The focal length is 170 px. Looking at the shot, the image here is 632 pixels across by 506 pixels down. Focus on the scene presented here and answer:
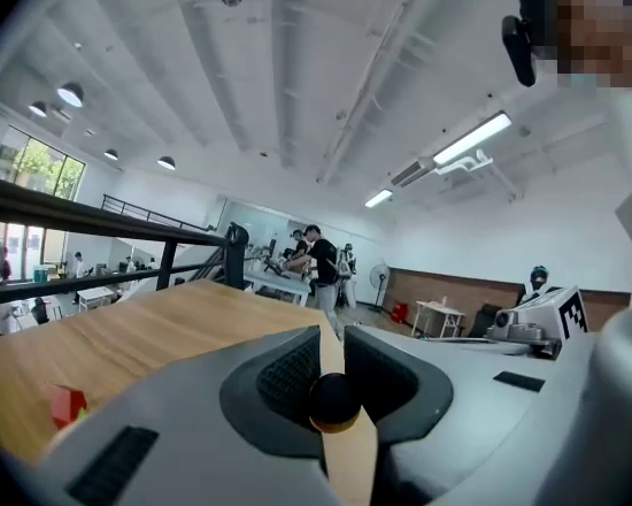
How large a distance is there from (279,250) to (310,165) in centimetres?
273.0

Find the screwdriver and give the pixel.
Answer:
(334, 400)

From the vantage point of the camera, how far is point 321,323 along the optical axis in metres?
0.88

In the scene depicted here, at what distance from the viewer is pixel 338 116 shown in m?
2.50

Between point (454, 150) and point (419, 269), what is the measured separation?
300.3 cm

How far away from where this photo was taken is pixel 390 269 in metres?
5.27

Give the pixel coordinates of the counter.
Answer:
[133, 339]

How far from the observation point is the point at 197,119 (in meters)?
3.41

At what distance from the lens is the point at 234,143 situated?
4617 millimetres

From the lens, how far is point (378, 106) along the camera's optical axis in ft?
6.57

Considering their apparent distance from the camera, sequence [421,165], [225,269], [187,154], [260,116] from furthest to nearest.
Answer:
[187,154]
[260,116]
[421,165]
[225,269]

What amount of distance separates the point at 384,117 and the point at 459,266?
310.9 centimetres

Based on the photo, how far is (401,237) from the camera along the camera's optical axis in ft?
16.26

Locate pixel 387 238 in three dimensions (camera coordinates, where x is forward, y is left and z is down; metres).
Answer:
(5.384, -2.350, -0.466)

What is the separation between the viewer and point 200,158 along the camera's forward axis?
15.453ft

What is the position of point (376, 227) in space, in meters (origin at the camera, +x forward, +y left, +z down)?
(5.385, -1.955, -0.840)

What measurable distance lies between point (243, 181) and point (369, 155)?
3.86 m

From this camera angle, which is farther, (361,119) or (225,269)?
(361,119)

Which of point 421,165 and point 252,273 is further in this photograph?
point 421,165
